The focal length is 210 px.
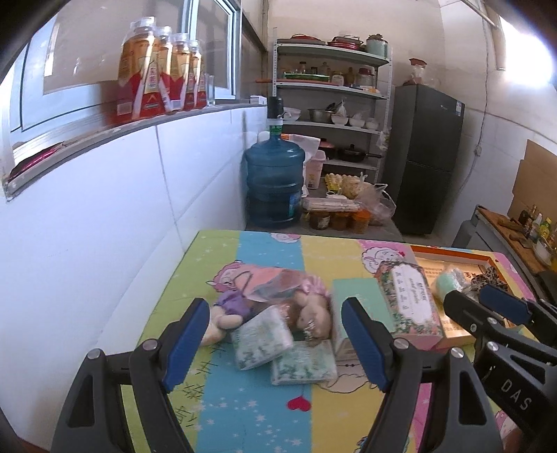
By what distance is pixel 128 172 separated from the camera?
0.745 ft

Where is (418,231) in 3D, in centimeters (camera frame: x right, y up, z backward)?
(148.0, 12.7, -187.1)

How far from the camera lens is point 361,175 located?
1180mm

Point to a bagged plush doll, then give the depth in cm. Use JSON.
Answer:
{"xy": [279, 296], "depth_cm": 27.3}

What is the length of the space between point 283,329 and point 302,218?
2.894ft

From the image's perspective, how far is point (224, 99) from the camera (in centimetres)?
69.3

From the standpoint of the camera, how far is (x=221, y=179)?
2.067 ft

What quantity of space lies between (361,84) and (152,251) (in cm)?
219.1

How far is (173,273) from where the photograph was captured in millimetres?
374

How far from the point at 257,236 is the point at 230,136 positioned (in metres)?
0.427

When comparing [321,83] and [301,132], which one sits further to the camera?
[301,132]

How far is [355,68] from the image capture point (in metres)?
1.471

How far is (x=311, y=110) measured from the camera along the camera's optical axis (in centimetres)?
165.0

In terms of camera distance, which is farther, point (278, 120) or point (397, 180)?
point (397, 180)

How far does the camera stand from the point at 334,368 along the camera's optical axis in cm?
21.3

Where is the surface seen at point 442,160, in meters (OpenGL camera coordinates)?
(1.501, 0.754, -1.391)

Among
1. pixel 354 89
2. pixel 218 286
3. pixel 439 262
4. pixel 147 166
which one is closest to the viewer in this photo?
pixel 147 166

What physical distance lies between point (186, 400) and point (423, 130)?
207.7 centimetres
